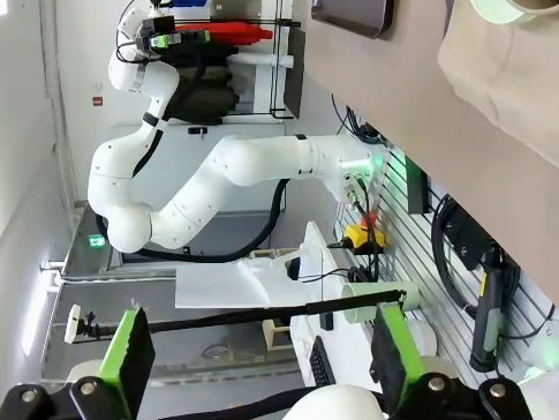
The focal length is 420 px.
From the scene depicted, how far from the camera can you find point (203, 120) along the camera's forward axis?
177.34 inches

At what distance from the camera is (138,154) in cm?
95.3

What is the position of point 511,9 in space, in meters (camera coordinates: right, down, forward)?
(0.216, -0.182, 0.314)

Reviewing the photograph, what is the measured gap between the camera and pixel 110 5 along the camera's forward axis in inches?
145.79

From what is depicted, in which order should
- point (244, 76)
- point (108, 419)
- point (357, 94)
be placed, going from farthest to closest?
point (244, 76)
point (357, 94)
point (108, 419)

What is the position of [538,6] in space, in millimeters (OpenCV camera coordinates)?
(159, -121, 197)

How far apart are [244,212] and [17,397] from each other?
16.033ft

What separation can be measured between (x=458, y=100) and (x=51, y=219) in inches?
151.71

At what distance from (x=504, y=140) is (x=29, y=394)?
0.480 m

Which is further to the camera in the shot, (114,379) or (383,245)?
(383,245)

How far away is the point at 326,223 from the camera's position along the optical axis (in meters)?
3.548

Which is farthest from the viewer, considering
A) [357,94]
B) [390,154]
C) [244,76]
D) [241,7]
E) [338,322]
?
[244,76]

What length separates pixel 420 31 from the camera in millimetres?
561

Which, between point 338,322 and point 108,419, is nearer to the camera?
point 108,419

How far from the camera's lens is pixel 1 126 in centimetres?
257.8

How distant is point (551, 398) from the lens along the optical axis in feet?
1.337

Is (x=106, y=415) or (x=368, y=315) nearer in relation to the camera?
(x=106, y=415)

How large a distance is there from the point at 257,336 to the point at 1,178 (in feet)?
7.522

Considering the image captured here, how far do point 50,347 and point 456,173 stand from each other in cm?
335.6

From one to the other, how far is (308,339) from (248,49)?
3618mm

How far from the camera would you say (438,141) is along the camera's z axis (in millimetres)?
550

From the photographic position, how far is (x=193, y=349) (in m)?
2.957

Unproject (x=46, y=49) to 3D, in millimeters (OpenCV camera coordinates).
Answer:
(-2294, -1608, 3494)
